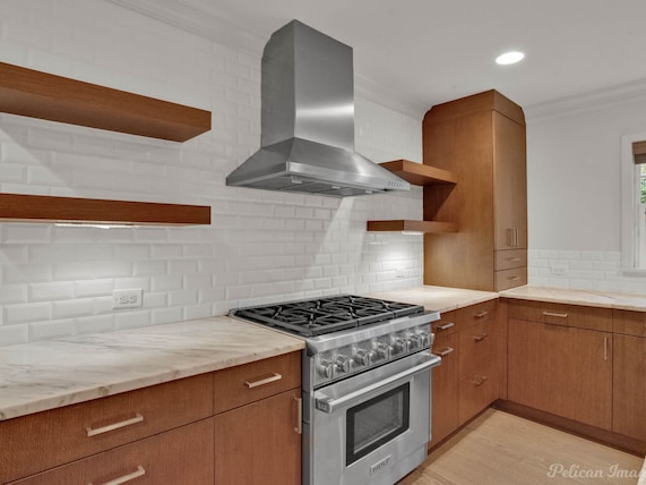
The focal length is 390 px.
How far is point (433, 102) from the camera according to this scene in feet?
11.6

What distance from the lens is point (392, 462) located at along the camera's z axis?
212cm

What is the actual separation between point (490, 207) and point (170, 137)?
2529mm

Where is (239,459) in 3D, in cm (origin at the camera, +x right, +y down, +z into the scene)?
(-33, 85, 153)

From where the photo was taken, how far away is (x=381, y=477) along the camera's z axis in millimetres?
2061

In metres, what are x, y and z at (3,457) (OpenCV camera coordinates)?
(-0.86, 0.58, 1.03)

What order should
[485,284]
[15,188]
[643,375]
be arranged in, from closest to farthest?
[15,188], [643,375], [485,284]

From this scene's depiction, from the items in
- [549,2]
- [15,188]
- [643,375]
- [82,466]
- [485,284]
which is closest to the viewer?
[82,466]

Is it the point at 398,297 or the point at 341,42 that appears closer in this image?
the point at 341,42

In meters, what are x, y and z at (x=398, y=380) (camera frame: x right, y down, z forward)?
(0.40, 0.72, 2.07)

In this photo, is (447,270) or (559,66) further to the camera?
(447,270)

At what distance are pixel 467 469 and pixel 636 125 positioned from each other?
9.79 feet

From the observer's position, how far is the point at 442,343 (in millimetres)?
2570

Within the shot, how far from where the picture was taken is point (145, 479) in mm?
1283

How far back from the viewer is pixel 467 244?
11.2ft

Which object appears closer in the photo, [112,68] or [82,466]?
[82,466]

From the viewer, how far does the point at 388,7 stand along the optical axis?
2.06 metres

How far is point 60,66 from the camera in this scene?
1666 millimetres

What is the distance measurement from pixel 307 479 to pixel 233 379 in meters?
0.64

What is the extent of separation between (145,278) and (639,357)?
3088 mm

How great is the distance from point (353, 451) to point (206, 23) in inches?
91.7

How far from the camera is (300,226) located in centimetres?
264

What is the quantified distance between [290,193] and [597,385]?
8.26ft
